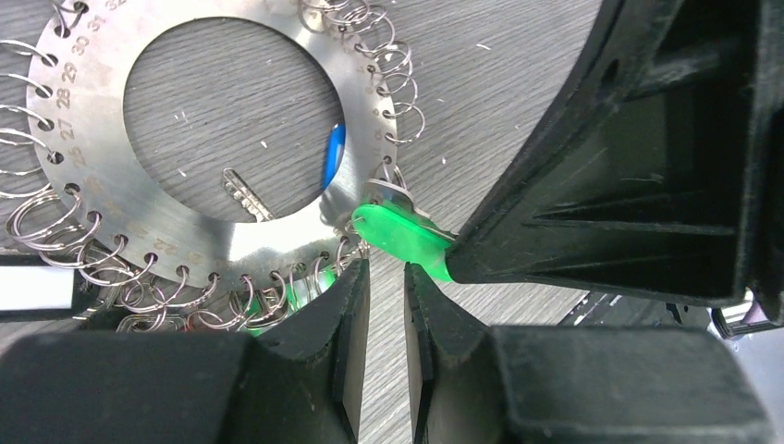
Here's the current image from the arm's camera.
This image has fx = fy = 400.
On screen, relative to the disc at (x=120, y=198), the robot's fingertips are lower.
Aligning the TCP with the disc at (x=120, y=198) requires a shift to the left.
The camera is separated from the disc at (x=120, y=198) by 14.4 cm.
